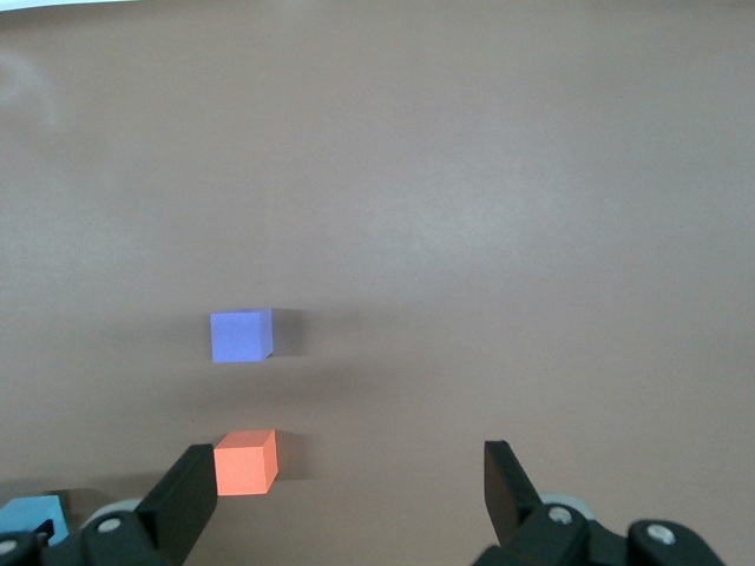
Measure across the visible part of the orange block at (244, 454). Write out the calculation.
Actual span ≈ 7.8 cm
Opposite edges: (243, 432), (248, 494)
Span in pixels = √((248 - 243)² + (494 - 432)²) = 62 px
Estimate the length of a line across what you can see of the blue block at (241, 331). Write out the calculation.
Actual span ≈ 6.2 cm
Opposite edges: (240, 311), (243, 361)
Span in pixels = √((243 - 240)² + (361 - 311)²) = 50 px
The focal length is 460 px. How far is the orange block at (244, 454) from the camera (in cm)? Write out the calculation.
Distance from the camera = focal length · actual span / span in pixels = 460 · 7.8 / 62 = 57.9 cm
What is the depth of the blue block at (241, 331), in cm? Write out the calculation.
Distance from the camera = focal length · actual span / span in pixels = 460 · 6.2 / 50 = 57.0 cm
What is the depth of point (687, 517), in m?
0.62
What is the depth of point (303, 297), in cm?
61.0
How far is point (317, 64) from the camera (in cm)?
59.1
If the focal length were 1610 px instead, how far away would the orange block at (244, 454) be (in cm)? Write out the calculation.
Distance from the camera = focal length · actual span / span in pixels = 1610 · 7.8 / 62 = 202.5 cm
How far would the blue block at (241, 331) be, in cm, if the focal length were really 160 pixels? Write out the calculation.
Distance from the camera = focal length · actual span / span in pixels = 160 · 6.2 / 50 = 19.8 cm
